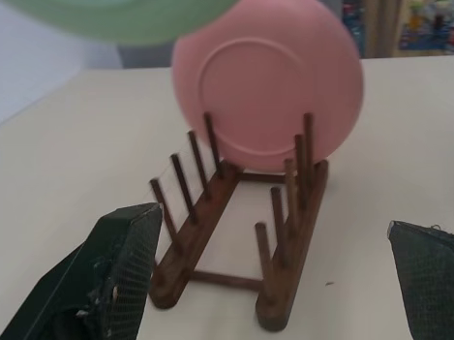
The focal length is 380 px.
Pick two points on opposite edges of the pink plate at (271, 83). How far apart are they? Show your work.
Actual size: about 15.7 cm
Opposite edges: (200, 136), (346, 30)
Apparent size = sqrt((346 - 200)^2 + (136 - 30)^2) = 180 px
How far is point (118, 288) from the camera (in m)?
0.071
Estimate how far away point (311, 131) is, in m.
0.323
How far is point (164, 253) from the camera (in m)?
0.341
